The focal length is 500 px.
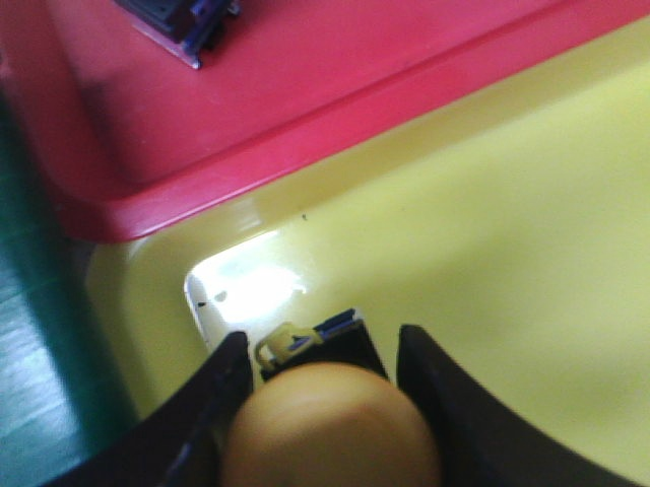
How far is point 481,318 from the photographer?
0.619 feet

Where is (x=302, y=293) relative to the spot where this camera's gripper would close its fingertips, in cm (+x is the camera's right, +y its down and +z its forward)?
(-1.1, -0.9, 7.3)

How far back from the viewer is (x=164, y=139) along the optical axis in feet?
0.640

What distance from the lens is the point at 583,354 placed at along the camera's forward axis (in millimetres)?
187

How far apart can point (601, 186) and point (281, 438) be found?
0.165 meters

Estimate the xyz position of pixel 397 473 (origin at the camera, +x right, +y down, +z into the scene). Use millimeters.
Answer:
(11, 39, 81)

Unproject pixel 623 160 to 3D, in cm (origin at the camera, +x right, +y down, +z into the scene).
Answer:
(11.3, -2.8, 19.2)

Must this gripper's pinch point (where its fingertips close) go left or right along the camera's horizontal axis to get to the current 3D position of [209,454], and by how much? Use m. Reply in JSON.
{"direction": "left", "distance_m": 0.018}

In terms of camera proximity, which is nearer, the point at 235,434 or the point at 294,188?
the point at 235,434

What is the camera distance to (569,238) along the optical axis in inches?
7.49

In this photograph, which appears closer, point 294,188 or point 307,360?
point 307,360

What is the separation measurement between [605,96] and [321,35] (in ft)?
0.371

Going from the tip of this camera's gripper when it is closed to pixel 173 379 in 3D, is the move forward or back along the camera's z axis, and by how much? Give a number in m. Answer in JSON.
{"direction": "forward", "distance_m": 0.051}

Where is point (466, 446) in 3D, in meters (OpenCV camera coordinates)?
(0.019, 0.030, 0.070)

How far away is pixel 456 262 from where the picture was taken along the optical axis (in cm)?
19.0

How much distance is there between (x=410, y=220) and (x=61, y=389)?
0.415ft

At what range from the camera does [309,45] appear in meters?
0.198

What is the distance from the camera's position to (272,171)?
0.541 ft

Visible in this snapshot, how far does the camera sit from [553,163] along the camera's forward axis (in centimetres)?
19.3

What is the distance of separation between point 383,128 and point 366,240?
0.046 metres

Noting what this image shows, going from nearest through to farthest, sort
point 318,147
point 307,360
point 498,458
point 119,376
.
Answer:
point 498,458 < point 307,360 < point 119,376 < point 318,147

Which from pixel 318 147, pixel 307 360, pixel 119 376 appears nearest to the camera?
pixel 307 360

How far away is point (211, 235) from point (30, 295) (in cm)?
6.8

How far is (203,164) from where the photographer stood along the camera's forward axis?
16.4 cm

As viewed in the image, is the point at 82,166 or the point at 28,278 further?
the point at 82,166

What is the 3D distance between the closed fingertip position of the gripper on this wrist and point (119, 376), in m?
0.067
